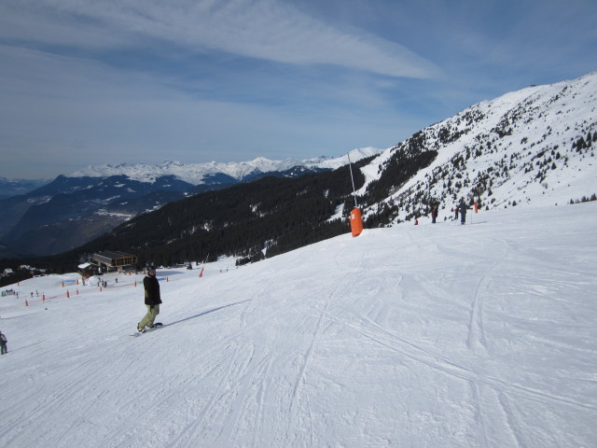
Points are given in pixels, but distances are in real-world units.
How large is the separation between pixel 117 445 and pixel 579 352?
6.46 m

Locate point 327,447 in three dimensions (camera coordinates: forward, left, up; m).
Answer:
(3.60, -0.32, -2.43)

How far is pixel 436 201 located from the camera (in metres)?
65.1

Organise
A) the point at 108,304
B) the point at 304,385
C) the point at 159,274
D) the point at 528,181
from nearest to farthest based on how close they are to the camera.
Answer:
1. the point at 304,385
2. the point at 108,304
3. the point at 528,181
4. the point at 159,274

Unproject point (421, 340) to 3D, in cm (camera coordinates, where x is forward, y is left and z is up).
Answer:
(590, -218, -207)

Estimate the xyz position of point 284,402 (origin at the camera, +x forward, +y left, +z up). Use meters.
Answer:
(4.57, 0.20, -2.46)

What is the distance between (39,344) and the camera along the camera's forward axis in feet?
36.4

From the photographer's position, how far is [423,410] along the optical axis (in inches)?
157

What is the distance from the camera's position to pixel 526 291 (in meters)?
7.71

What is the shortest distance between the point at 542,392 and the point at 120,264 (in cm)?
6903

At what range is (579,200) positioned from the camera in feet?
108

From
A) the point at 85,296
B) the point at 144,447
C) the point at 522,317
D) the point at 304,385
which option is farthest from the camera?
the point at 85,296

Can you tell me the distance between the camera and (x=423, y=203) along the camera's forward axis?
2798 inches

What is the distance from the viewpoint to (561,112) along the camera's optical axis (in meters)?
69.9

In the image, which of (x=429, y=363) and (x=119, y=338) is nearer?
(x=429, y=363)

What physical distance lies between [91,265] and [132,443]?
68651 millimetres

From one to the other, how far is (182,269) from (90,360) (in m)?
63.8

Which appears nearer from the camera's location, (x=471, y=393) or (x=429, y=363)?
(x=471, y=393)

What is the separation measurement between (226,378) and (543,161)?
6115cm

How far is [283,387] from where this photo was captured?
4945 mm

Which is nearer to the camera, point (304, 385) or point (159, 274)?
point (304, 385)

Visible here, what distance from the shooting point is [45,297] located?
35.0 metres

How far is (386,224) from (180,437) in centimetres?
6885
